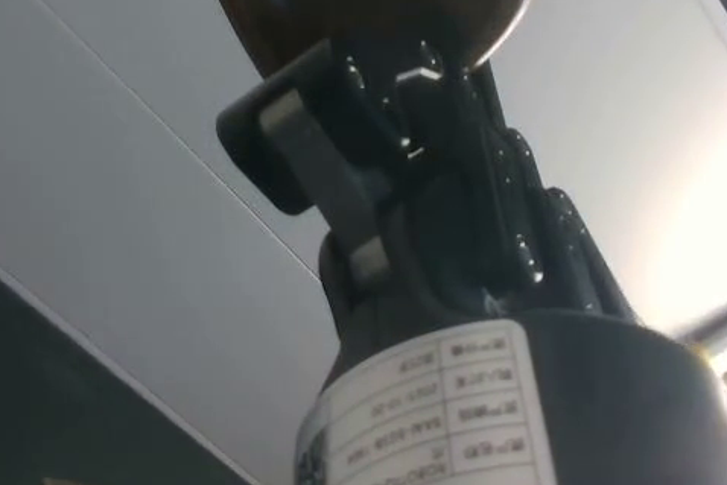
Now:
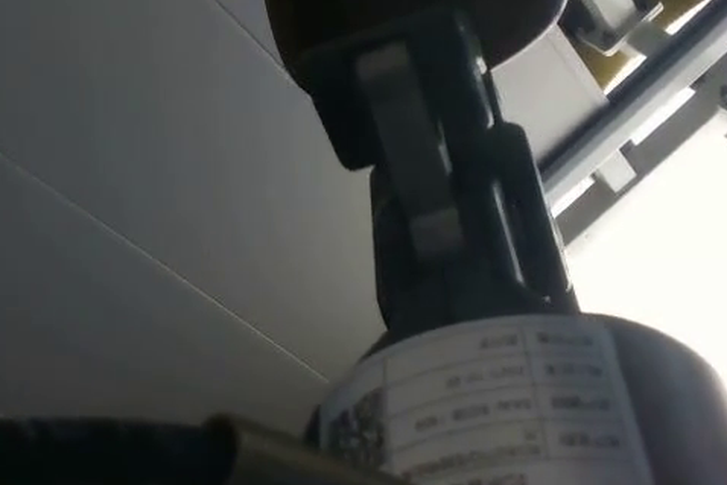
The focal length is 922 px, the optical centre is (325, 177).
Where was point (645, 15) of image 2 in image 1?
out of view
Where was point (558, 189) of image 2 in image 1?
out of view
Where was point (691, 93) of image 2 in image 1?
out of view
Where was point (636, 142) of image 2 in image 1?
out of view
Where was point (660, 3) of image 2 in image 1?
out of view
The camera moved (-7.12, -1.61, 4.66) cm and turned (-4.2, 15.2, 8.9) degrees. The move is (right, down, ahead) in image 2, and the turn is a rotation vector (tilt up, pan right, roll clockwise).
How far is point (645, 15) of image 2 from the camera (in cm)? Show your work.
In image 1: out of view, so can't triangulate
Estimated depth ≈ 195.2 cm
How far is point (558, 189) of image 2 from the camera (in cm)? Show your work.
In image 1: out of view, so can't triangulate
Estimated depth ≈ 164.8 cm
